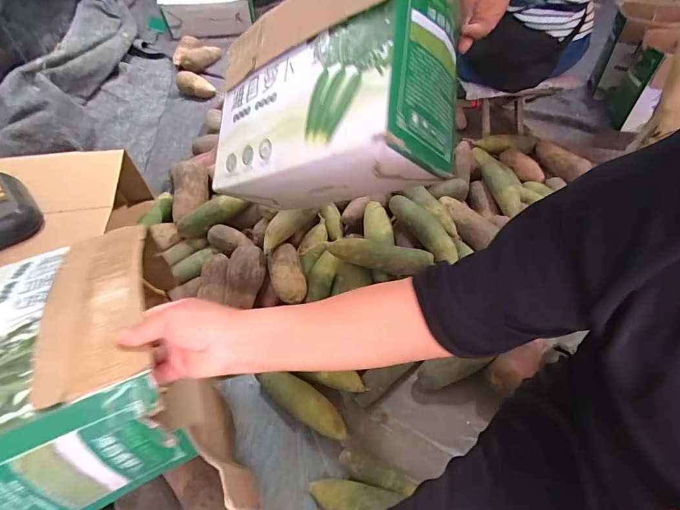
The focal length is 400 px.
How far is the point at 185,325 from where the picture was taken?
0.37 metres

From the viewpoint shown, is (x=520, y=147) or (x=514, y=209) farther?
(x=520, y=147)

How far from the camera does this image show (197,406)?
46.4 centimetres

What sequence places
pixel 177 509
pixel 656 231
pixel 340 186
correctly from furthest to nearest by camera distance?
1. pixel 177 509
2. pixel 340 186
3. pixel 656 231

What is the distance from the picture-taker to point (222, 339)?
362mm

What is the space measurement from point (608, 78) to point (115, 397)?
5.292 ft

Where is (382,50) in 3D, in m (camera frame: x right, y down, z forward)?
(0.048, -0.224, 0.435)

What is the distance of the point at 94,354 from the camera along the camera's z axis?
0.38m

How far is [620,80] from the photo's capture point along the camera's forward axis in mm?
1264

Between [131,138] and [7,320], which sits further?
[131,138]

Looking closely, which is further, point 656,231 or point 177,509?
point 177,509

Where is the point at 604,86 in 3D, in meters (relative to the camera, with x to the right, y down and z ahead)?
(0.922, -0.584, 1.302)

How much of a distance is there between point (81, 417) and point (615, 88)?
1.64m

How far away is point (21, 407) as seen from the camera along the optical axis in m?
0.35

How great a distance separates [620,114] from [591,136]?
0.380ft

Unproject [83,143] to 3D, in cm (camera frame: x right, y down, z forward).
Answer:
(-75.3, -33.1, 126.6)

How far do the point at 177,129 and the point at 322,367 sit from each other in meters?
1.26

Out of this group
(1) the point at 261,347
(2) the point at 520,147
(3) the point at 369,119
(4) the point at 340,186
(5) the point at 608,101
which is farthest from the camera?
(5) the point at 608,101

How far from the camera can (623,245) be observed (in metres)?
0.19

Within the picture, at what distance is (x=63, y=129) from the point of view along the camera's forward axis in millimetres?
1203

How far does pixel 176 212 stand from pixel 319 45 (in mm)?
644

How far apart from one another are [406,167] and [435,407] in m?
0.48

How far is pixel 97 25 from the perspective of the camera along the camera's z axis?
1775mm
